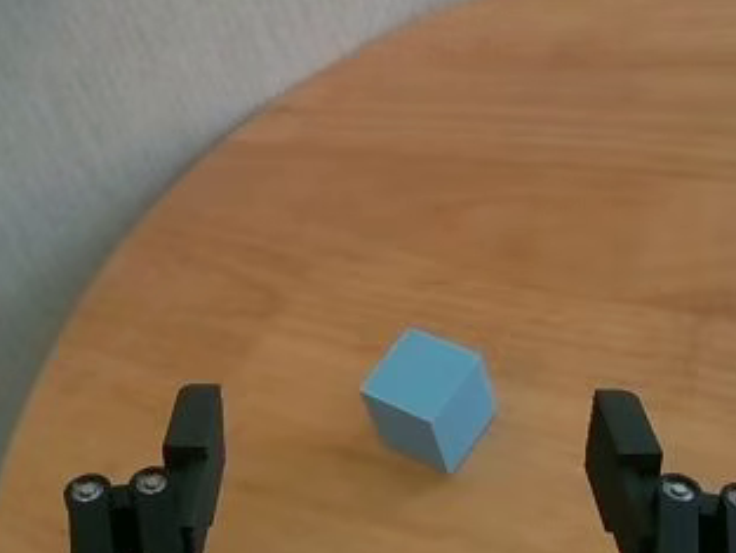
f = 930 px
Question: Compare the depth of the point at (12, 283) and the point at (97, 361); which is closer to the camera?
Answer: the point at (97, 361)

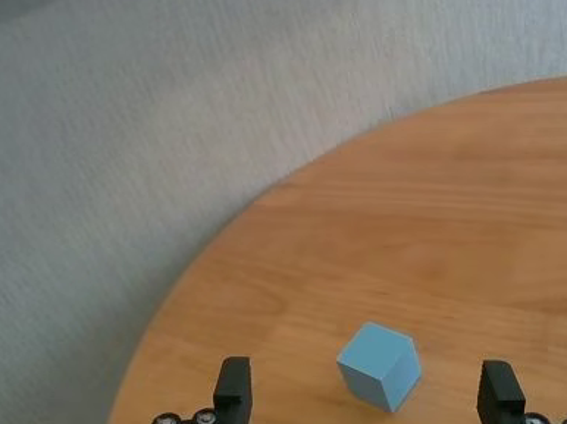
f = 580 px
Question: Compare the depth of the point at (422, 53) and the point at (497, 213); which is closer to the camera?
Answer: the point at (497, 213)

